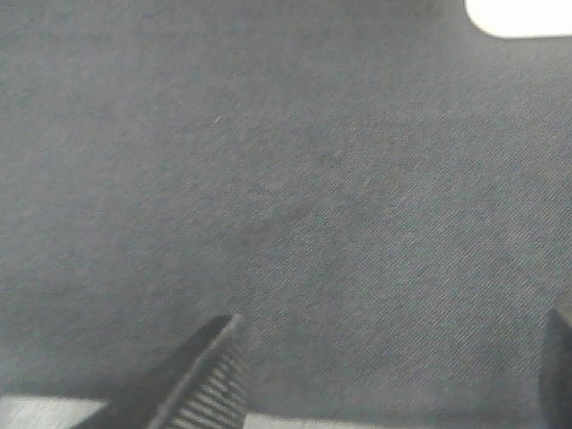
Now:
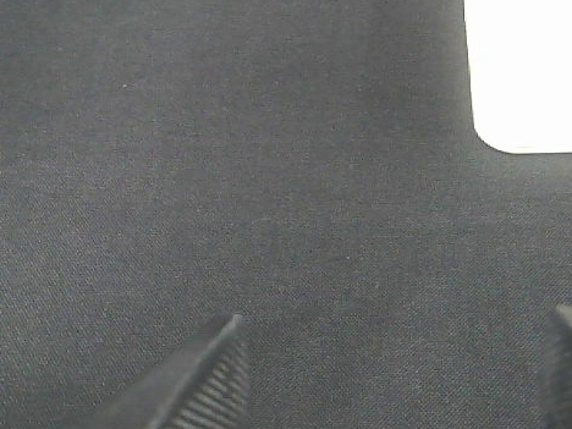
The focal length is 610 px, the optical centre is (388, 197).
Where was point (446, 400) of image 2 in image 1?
[435, 291]
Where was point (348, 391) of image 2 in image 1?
[341, 285]
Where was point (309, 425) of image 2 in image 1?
[305, 317]
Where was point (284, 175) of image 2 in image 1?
[267, 64]
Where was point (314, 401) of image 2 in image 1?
[309, 295]
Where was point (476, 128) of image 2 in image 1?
[467, 11]
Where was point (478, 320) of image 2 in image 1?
[466, 215]
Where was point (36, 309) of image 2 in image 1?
[28, 210]
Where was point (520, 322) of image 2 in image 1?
[507, 215]
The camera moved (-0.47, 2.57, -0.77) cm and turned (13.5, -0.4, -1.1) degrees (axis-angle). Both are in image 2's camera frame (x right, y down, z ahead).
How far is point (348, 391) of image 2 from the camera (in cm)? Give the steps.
In image 1: (341, 285)
Lens distortion: small
Corrected for the turn = (341, 285) rotated by (-13.5, 0.4, 1.1) degrees = (339, 439)
Disparity in y = 439 − 391 = 48 px
Pixels from centre = 439 − 197 = 242 px
Depth = (focal length × move down − pixels from centre × move ahead) / disparity = (610 × 2.57 − 242 × (-0.77)) / 48 = (1567.7 − (-186.34)) / 48 = 1754.04 / 48 = 36.5 cm
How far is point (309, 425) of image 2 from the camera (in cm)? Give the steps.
In image 1: (305, 317)
Lens distortion: small
Corrected for the turn = (305, 317) rotated by (-13.5, 0.4, 1.1) degrees = (299, 475)
Disparity in y = 475 − 425 = 50 px
Pixels from centre = 475 − 197 = 278 px
Depth = (focal length × move down − pixels from centre × move ahead) / disparity = (610 × 2.57 − 278 × (-0.77)) / 50 = (1567.7 − (-214.06)) / 50 = 1781.76 / 50 = 35.6 cm
